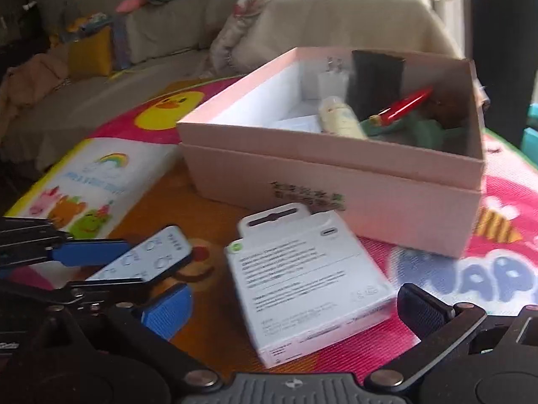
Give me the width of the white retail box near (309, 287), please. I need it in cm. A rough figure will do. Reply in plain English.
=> For the white retail box near (309, 287), the width is 6 cm.
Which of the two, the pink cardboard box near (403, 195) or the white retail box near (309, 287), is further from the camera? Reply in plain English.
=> In terms of distance to the camera, between the pink cardboard box near (403, 195) and the white retail box near (309, 287) the larger belongs to the pink cardboard box.
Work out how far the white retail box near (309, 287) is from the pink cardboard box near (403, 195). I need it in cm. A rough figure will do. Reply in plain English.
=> Measured point to point, the white retail box near (309, 287) and the pink cardboard box near (403, 195) are 7 cm apart.
